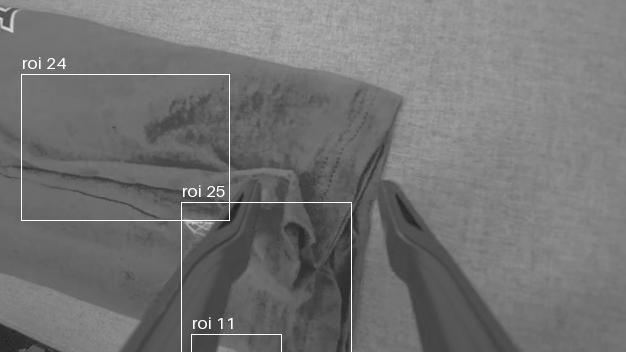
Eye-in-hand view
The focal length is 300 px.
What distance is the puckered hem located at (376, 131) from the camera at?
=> 0.138 meters.
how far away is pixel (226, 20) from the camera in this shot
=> Roughly 0.161 meters from the viewpoint.
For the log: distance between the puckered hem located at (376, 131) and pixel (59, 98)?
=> It comes to 0.174 meters.
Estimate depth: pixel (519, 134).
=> It's roughly 0.136 meters from the lens.
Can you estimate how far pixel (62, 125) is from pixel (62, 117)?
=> 0.004 meters
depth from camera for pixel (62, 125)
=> Looks like 0.162 meters.
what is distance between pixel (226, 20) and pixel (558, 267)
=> Close to 0.201 meters.
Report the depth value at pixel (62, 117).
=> Around 0.162 meters.
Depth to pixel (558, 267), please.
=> Around 0.128 meters.
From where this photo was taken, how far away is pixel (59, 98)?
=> Looks like 0.163 meters.
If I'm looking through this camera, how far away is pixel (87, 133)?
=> About 0.159 meters from the camera.
